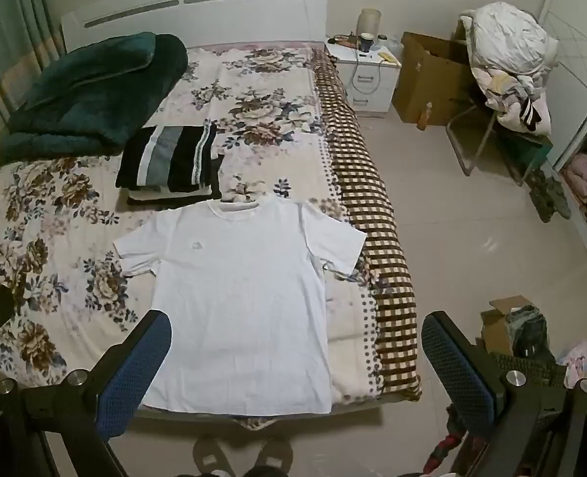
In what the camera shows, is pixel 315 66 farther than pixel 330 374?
Yes

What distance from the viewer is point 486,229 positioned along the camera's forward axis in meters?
1.598

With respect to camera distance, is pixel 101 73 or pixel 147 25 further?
pixel 147 25

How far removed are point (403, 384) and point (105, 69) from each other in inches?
72.43

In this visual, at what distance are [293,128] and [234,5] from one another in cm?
117.4

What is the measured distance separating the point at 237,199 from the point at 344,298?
465 millimetres

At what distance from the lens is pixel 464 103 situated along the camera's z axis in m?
1.825

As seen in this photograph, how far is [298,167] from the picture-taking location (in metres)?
1.070

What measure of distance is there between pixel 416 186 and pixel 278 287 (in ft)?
4.360

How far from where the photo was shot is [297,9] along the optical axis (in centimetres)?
157.0

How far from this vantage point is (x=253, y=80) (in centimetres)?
143.3

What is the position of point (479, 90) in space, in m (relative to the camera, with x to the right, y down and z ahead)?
(1.246, -0.970, 1.552)

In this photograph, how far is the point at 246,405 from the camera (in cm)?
68.0

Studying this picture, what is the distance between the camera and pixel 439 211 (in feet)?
5.460

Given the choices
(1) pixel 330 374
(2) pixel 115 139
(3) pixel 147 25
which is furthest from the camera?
(3) pixel 147 25

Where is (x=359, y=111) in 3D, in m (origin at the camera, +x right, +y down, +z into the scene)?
(0.487, -0.930, 2.044)

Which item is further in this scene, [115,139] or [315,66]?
[315,66]

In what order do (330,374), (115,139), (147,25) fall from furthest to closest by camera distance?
(147,25)
(115,139)
(330,374)

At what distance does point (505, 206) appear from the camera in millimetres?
1695

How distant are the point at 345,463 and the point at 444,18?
2765 millimetres

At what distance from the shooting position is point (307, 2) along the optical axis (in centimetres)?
152.8

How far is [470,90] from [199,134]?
6.149 feet

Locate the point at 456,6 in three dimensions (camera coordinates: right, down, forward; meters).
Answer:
(1.219, -1.692, 1.479)
